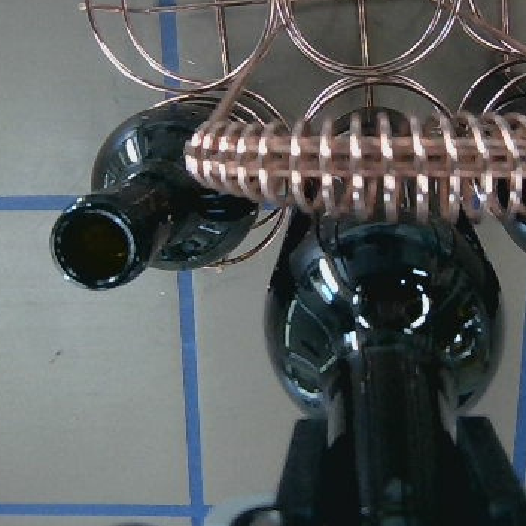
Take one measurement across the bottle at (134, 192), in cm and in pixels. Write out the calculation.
True size ~ 6.2 cm
Endpoints: (107, 139), (174, 269)
Size in pixels = sqrt((174 - 107)**2 + (269 - 139)**2) = 146 px
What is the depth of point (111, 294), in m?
0.476
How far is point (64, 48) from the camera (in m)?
0.434
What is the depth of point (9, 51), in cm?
43.4
